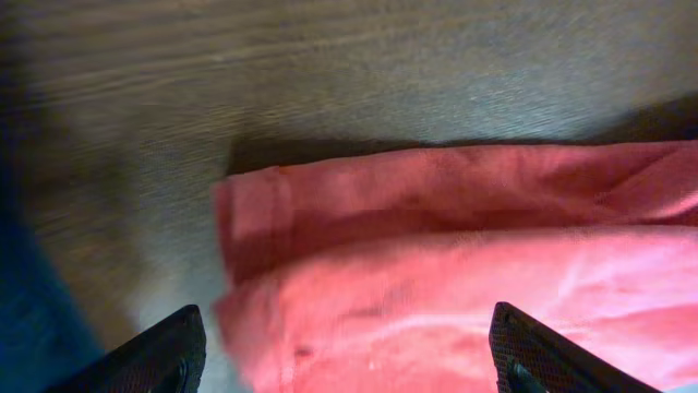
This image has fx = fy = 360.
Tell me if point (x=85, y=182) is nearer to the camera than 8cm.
No.

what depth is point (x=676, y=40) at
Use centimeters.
~17.3cm.

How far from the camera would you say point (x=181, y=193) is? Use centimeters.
~14.0cm.

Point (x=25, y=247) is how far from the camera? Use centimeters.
~12.4cm.

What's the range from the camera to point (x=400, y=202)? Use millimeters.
~152mm.

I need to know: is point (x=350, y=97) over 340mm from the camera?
No.

